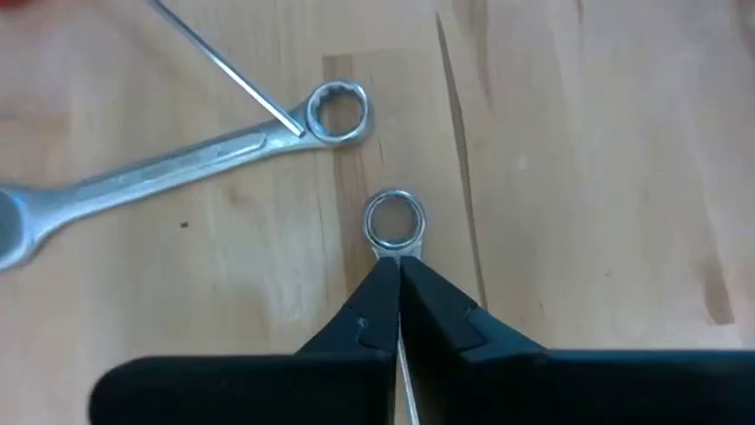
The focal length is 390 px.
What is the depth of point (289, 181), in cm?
13.0
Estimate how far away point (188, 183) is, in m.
0.127
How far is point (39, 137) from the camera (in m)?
0.127
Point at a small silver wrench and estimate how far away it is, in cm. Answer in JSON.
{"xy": [413, 247], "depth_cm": 12.7}
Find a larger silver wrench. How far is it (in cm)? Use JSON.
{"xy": [38, 210], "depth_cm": 12.1}
